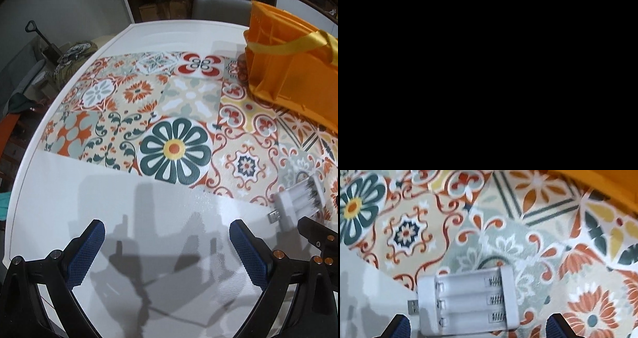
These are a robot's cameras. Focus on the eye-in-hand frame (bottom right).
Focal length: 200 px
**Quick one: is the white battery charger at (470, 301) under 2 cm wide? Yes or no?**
no

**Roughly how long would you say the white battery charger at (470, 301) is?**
~7.4 cm

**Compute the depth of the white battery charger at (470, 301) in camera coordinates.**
~15.2 cm

